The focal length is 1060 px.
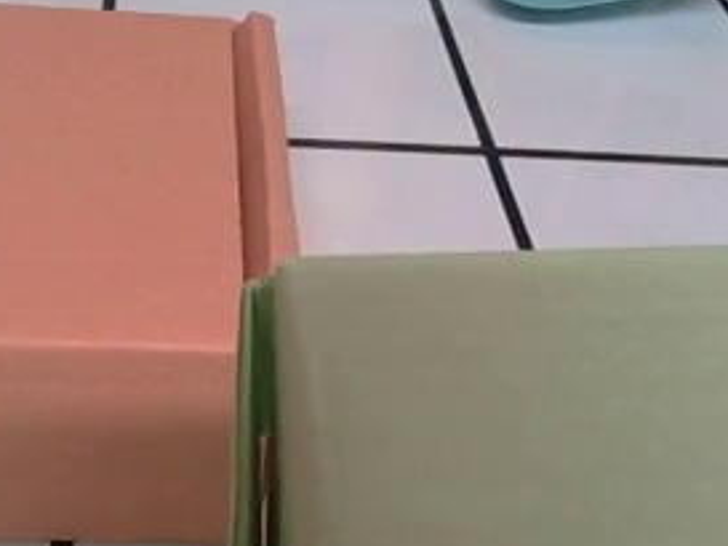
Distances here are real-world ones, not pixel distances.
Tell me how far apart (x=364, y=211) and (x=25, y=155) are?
3.66 inches

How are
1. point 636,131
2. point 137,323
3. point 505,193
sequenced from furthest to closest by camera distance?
point 636,131 > point 505,193 > point 137,323

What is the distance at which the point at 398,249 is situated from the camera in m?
0.24

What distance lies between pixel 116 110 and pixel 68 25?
0.107ft

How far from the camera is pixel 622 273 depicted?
0.07 meters

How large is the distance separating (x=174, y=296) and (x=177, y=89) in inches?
2.33

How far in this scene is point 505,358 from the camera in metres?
0.07

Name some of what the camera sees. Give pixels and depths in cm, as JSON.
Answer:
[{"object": "paper box", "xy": [692, 472], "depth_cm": 5.7}]

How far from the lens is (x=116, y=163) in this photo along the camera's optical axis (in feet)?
0.59

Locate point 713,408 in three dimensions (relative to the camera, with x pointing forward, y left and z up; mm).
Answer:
(62, -20, -8)

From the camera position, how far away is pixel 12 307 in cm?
15.0

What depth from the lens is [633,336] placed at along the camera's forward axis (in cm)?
6.7

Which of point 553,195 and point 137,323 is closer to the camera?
point 137,323

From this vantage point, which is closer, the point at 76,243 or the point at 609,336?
the point at 609,336

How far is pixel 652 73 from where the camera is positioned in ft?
1.06

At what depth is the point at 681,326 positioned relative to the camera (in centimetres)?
6.8

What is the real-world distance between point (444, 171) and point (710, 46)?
4.77 inches

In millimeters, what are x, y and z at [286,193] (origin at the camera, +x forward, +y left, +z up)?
(181, 13, 13)
